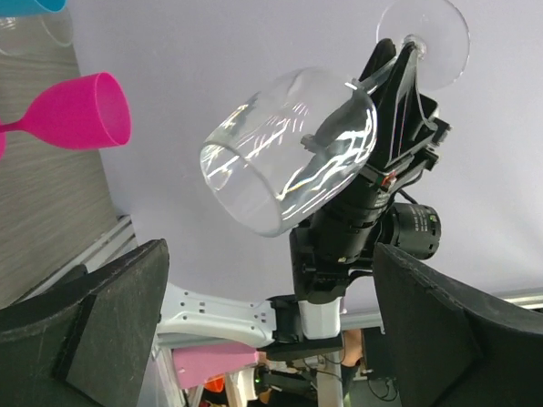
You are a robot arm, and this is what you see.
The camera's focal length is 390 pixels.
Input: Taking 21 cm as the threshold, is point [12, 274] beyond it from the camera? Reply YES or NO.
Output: YES
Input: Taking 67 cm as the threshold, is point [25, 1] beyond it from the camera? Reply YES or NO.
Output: NO
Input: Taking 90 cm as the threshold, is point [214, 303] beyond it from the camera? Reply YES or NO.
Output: NO
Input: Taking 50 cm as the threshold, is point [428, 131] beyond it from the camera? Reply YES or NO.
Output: NO
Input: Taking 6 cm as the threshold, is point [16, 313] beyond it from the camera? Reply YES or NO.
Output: YES
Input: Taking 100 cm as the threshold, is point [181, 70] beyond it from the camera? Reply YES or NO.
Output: NO
